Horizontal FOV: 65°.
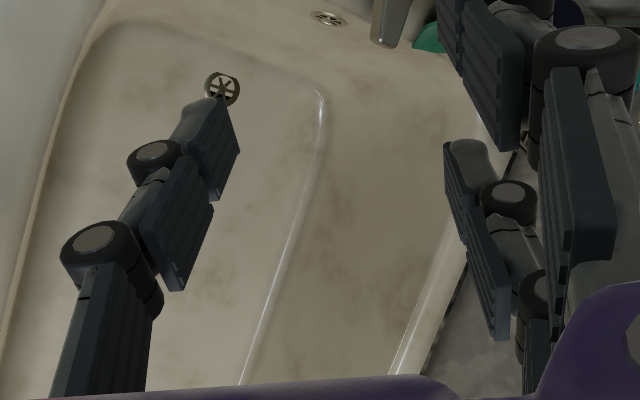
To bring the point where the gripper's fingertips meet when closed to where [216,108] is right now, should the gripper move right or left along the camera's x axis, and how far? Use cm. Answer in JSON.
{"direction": "left", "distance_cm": 3.5}

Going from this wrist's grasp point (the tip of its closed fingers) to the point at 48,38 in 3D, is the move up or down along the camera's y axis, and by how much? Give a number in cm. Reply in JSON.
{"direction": "up", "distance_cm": 12.6}

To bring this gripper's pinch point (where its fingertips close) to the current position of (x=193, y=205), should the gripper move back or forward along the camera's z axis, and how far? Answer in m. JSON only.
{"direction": "back", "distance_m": 0.019}

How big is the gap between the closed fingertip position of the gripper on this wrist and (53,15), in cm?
41.2

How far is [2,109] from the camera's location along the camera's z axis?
1.490ft

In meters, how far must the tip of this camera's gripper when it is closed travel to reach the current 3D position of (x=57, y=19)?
0.41

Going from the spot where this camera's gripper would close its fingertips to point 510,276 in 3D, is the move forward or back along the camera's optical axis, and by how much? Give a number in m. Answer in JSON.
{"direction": "back", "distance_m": 0.024}

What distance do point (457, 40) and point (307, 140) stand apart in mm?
938

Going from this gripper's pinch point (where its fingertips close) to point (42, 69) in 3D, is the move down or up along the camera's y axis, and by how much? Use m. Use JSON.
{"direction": "up", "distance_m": 0.100}

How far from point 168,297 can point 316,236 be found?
32.4 centimetres

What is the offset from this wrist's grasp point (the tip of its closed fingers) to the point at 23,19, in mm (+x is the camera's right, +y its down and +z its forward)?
(-260, -139, 293)

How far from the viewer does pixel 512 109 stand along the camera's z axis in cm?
8.8

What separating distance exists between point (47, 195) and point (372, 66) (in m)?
0.58

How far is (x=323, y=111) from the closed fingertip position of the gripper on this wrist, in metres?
0.90

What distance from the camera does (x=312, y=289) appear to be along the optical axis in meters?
1.03

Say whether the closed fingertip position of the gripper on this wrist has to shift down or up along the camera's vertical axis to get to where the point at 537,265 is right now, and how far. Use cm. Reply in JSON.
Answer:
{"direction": "down", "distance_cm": 3.3}

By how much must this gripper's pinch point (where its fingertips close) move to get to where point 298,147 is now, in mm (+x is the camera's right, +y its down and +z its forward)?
(-48, -91, 901)

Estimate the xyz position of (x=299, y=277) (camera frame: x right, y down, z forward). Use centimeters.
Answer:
(-4.3, 16.4, 107.5)

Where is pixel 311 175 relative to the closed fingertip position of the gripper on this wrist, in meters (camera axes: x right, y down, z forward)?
(-0.022, -0.034, 0.931)

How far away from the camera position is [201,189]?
13.3cm
